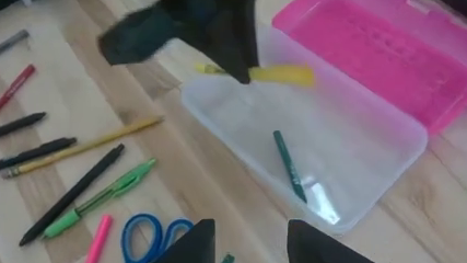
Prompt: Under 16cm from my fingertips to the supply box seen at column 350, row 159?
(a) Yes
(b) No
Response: b

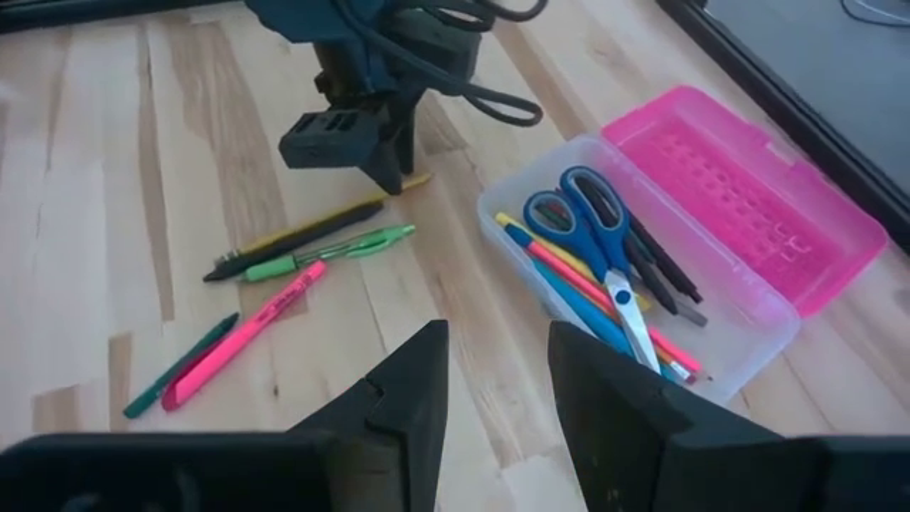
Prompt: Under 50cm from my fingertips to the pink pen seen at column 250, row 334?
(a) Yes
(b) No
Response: a

